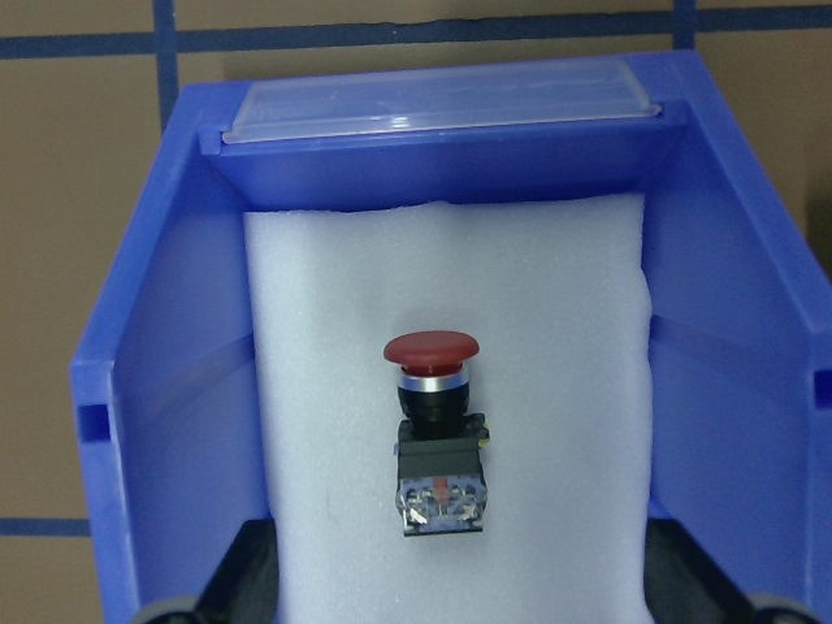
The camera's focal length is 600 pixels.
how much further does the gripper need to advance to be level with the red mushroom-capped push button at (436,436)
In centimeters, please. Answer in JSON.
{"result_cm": 8.0}
